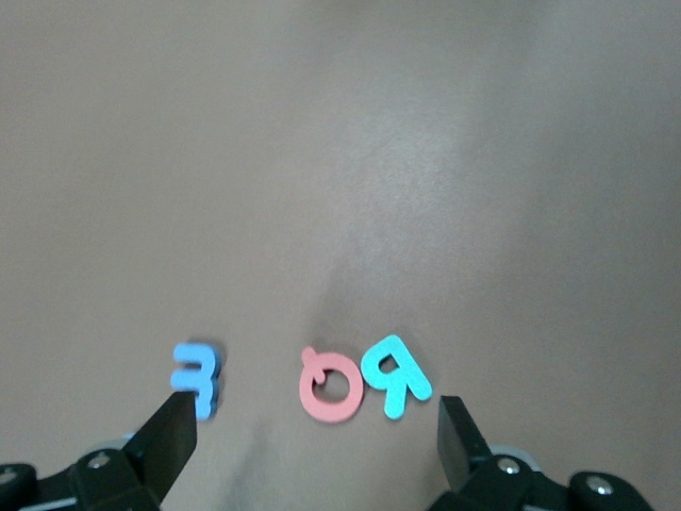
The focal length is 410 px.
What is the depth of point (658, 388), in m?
0.19
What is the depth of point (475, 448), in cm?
11.5
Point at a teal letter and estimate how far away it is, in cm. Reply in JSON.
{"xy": [408, 375], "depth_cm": 19.7}
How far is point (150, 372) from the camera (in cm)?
22.3
